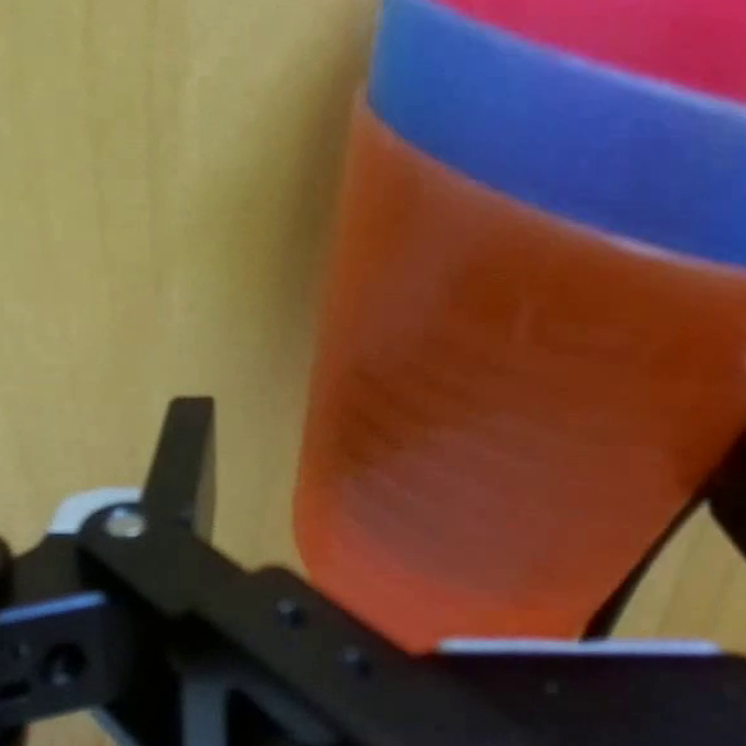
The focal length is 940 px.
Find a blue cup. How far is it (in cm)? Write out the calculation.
Location: (738, 183)
Opposite edges: (618, 234), (661, 81)
Size in pixels = sqrt((661 - 618)^2 + (234 - 81)^2) = 159 px
Physical size ≈ 2.0 cm
Depth = focal length * physical size / size in pixels = 940 * 2.0 / 159 = 11.8 cm
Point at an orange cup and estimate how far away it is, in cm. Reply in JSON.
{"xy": [551, 360], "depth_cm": 13.9}
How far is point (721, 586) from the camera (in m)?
0.208
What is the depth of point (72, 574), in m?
0.112
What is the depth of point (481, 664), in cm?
9.4
